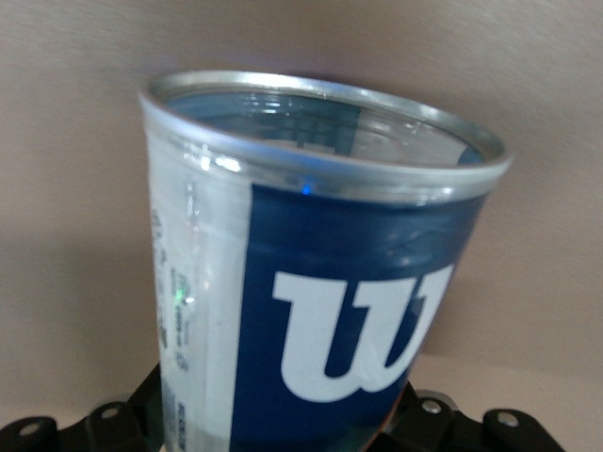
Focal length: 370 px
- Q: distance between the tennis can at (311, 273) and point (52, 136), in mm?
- 118 millimetres
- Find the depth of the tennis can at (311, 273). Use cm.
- 8 centimetres
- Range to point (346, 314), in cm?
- 8 centimetres
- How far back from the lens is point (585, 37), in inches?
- 4 inches
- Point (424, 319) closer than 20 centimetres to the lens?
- Yes
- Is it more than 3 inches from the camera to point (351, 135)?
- Yes
